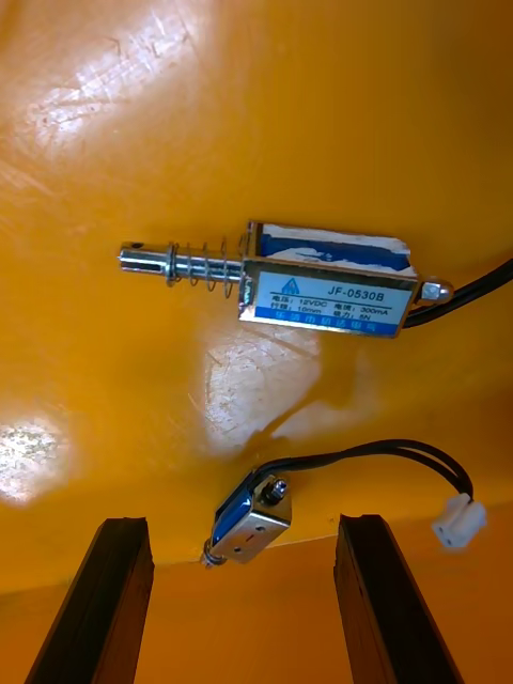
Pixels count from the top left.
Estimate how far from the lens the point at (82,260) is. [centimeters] Maybe 9.0 cm.
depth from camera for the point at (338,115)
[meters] The camera is 0.071 m from the point at (338,115).
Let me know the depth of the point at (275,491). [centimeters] I'd estimate 12.1 cm.
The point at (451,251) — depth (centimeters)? Close to 8.4 cm.
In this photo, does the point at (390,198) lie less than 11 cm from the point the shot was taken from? Yep
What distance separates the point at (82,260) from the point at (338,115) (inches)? About 2.3 in, straight-line.
